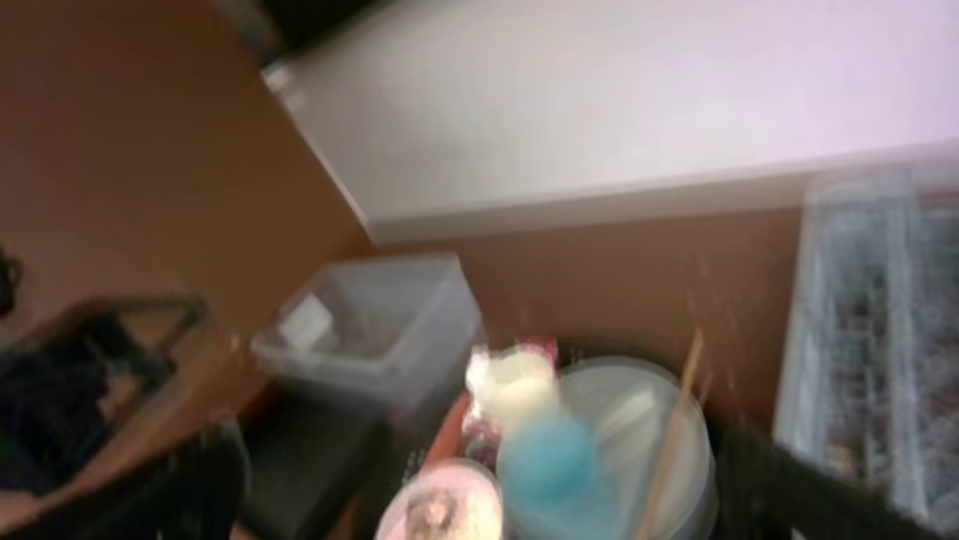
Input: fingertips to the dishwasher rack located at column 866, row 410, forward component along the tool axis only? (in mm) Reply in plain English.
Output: Along where the gripper points, the separation between its tips and the dishwasher rack located at column 866, row 410 is 209 millimetres.
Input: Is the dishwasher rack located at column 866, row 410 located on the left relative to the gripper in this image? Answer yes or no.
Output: no
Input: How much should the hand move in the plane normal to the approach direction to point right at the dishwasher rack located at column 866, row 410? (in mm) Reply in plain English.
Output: Aligning the claw with the dishwasher rack located at column 866, row 410 in the gripper frame takes 286 millimetres to the right and 170 millimetres down.
